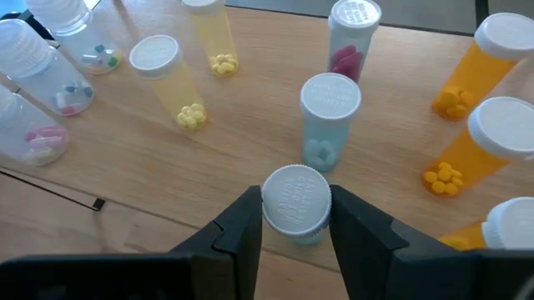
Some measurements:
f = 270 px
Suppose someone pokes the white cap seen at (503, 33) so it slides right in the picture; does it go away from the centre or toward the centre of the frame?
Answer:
Away from the centre
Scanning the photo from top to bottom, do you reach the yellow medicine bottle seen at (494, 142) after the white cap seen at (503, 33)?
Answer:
Yes
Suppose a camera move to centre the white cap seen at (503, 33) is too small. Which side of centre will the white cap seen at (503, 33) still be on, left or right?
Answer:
Right
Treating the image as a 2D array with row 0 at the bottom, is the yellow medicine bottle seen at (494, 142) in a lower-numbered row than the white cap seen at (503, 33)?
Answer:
Yes
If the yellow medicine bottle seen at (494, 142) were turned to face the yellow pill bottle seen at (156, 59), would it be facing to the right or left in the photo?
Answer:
Left
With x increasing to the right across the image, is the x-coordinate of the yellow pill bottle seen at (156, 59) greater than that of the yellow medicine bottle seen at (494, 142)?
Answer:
No
